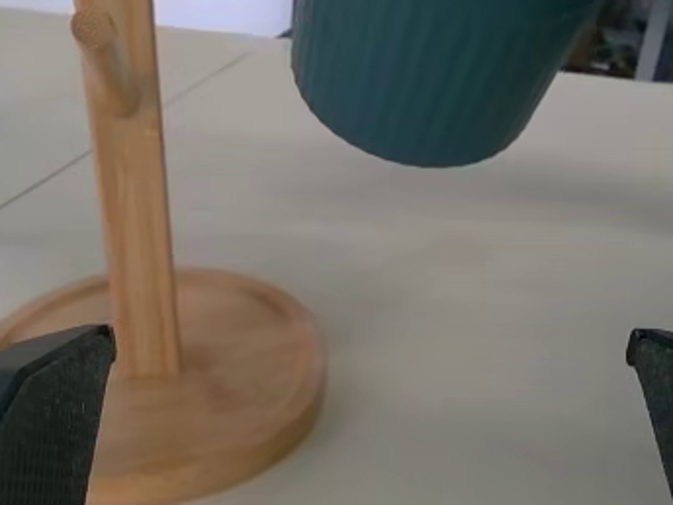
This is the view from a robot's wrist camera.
What depth would a depth sensor at the camera report for the spot at (360, 318)? Roughly is fine. Say it as you would aloud. thirty-three centimetres
How far from the camera would you say the post at (122, 110) is? Roughly is fine. Say it as you would aloud. twenty-three centimetres
distance from camera to the spot at (263, 480)? Roughly is fine. Say it as you would aloud. twenty-five centimetres
Does the spot at (171, 290) appear deeper in the image than the spot at (69, 478)? Reply YES or NO. YES
Distance of the spot at (370, 137) from the lens? Roughly is fine. Say it as you would aloud. twenty-three centimetres
For the log: distance between the spot at (265, 431) and the post at (122, 110)? Roughly is fine. Say it as you would aloud. eleven centimetres
What distance is the spot at (525, 55) from the camera at? Roughly is fine. Say it as you would aloud. twenty centimetres
